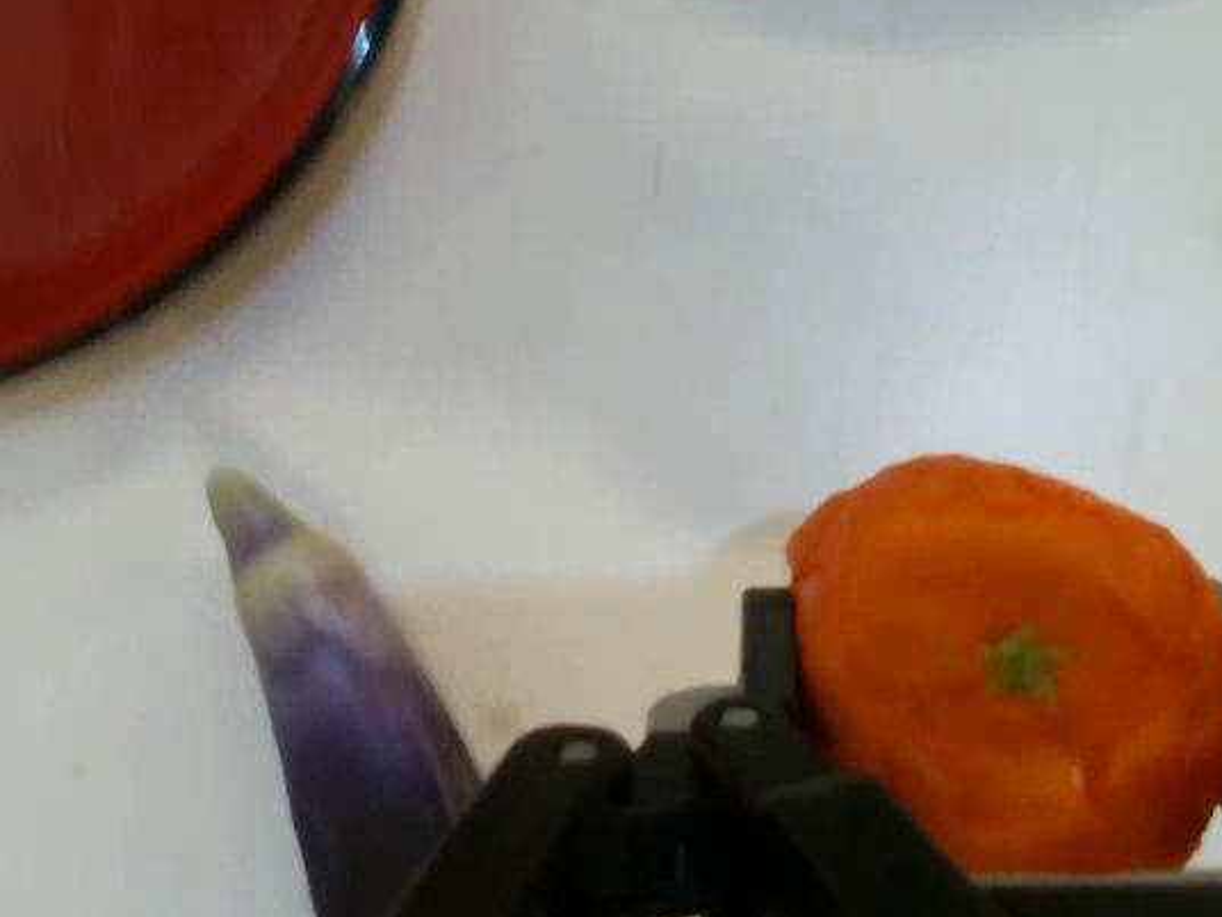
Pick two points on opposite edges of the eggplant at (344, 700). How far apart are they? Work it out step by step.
Physical span ~ 3.0 cm
Edges: (272, 719), (426, 679)
Span in the image = sqrt((426 - 272)**2 + (719 - 679)**2) = 159 px
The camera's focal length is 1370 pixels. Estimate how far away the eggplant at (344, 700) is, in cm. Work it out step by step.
Distance = focal length * physical span / span in the image = 1370 * 3.0 / 159 = 25.8 cm
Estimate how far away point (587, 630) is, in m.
0.29
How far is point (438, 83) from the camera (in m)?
0.30
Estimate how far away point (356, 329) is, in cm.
29.4
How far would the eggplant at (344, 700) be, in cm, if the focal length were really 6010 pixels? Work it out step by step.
Distance = focal length * physical span / span in the image = 6010 * 3.0 / 159 = 113.4 cm
